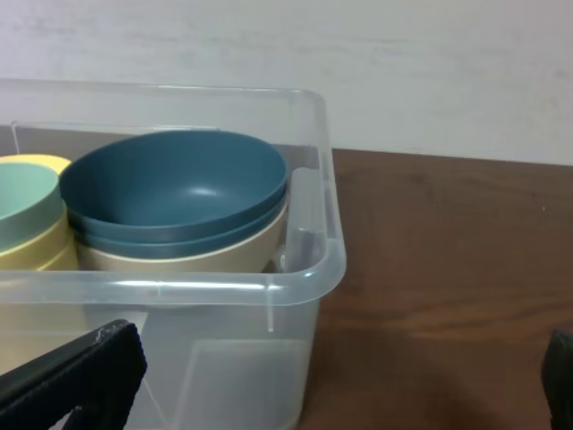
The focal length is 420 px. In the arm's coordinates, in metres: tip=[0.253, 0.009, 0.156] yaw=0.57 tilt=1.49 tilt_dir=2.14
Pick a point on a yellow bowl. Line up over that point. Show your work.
Yellow bowl: pixel (31, 254)
Spot straight below the gripper: below the image
Offset right in the image ≈ -0.162 m
Offset up in the image ≈ 0.113 m
Image right, in the arm's axes = (cos(yaw), sin(yaw)) = (cos(0.57), sin(0.57)) = (0.842, 0.540)
Image up, in the arm's axes = (-sin(yaw), cos(yaw)) = (-0.540, 0.842)
Move = offset right × image right + offset up × image up = -0.162 × (0.842, 0.540) + 0.113 × (-0.540, 0.842) = (-0.197, 0.008) m
Goal = tip + move = (0.253, 0.009) + (-0.197, 0.008) = (0.056, 0.017) m
Distance to move = √((-0.197)² + 0.008²) = 0.197 m
Already lined up (within 0.02 m)? 0.197 ≥ 0.02, so no
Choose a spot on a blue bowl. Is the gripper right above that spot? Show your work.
Blue bowl: pixel (172, 187)
Spot straight below the gripper: below the image
Offset right in the image ≈ -0.149 m
Offset up in the image ≈ 0.272 m
Image right, in the arm's axes = (cos(yaw), sin(yaw)) = (cos(0.57), sin(0.57)) = (0.842, 0.540)
Image up, in the arm's axes = (-sin(yaw), cos(yaw)) = (-0.540, 0.842)
Move = offset right × image right + offset up × image up = -0.149 × (0.842, 0.540) + 0.272 × (-0.540, 0.842) = (-0.272, 0.149) m
Goal = tip + move = (0.253, 0.009) + (-0.272, 0.149) = (-0.019, 0.158) m
Distance to move = √((-0.272)² + 0.149²) = 0.310 m
Lined up (within 0.02 m)? 0.310 ≥ 0.02, so no
